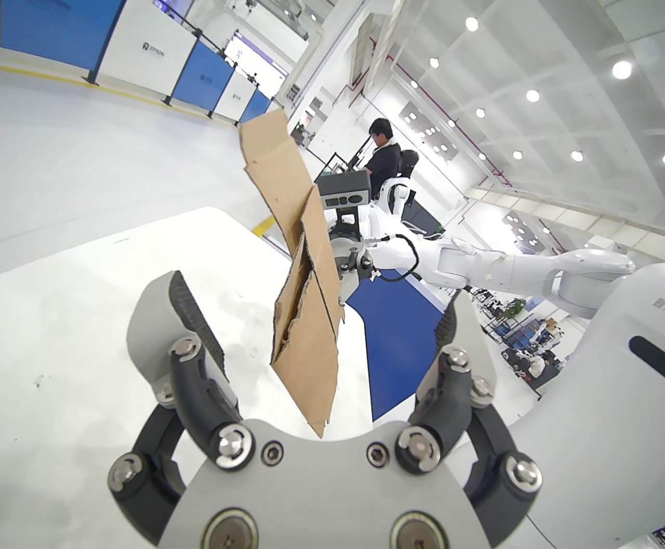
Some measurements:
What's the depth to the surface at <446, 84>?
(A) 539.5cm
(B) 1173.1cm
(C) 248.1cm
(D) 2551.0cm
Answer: (A)
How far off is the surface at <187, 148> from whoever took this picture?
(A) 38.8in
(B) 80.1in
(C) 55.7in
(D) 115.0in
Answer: (D)
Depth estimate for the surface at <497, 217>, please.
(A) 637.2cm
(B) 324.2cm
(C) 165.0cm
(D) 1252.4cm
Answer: (A)
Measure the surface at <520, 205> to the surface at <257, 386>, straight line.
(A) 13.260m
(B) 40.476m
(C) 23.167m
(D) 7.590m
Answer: (D)
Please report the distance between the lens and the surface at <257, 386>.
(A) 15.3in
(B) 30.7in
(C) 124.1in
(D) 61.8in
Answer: (A)
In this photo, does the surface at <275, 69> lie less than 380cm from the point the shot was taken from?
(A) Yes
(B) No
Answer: (B)
